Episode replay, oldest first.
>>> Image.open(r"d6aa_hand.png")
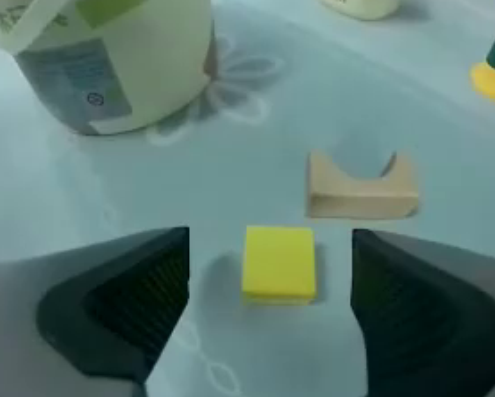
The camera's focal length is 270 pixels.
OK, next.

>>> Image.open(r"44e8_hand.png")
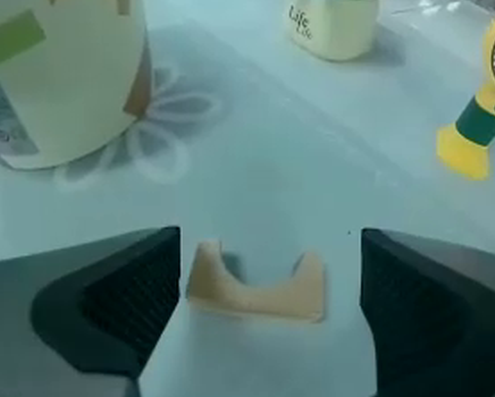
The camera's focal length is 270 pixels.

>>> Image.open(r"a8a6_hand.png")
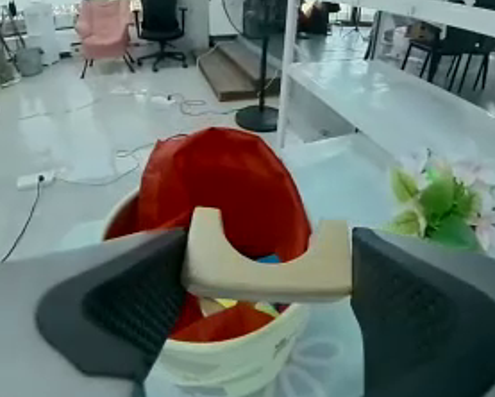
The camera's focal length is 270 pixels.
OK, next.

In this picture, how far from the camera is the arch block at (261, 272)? The depth is 10.2 cm.
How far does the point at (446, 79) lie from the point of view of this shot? I'd estimate 190.8 cm.
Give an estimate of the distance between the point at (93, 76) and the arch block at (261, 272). Close to 336.1 cm.
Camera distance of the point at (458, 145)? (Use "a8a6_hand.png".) Maybe 65.6 cm.
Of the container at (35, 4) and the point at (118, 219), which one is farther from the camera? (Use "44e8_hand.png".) The point at (118, 219) is deeper.
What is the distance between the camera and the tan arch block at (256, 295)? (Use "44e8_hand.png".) Approximately 12.7 cm.
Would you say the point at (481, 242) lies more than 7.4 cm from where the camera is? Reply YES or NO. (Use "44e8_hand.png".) YES
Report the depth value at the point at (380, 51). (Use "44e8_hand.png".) About 29.4 cm.
